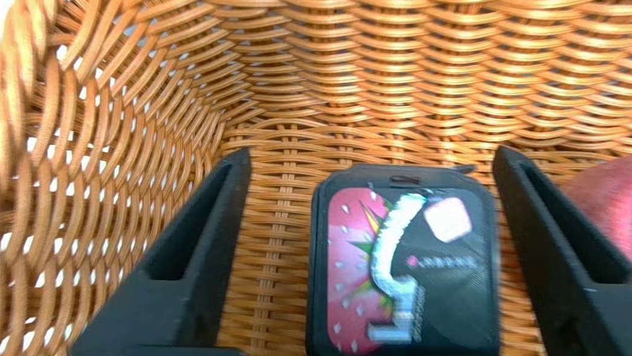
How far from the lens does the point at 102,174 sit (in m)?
0.126

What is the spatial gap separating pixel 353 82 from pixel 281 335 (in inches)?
4.07

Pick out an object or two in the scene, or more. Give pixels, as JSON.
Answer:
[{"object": "dark container", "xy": [404, 268]}]

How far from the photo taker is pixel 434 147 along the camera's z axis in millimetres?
175

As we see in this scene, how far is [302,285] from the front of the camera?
0.158 m

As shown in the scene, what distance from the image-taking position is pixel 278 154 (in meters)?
0.177

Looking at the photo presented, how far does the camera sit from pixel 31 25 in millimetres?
106

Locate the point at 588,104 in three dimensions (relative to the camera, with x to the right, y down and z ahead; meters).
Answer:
(0.109, -0.030, 0.151)

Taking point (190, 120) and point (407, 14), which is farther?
point (190, 120)

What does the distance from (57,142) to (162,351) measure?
0.072 m

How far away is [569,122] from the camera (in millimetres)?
160

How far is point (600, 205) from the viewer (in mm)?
112

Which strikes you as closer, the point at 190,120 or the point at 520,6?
the point at 520,6

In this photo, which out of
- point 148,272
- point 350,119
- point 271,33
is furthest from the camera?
point 350,119

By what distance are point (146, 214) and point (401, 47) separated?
10.9 cm

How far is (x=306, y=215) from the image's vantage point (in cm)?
16.8

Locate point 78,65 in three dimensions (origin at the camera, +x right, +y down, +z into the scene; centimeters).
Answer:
(-6.8, -3.2, 11.7)

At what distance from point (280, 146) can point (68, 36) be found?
8.7 cm
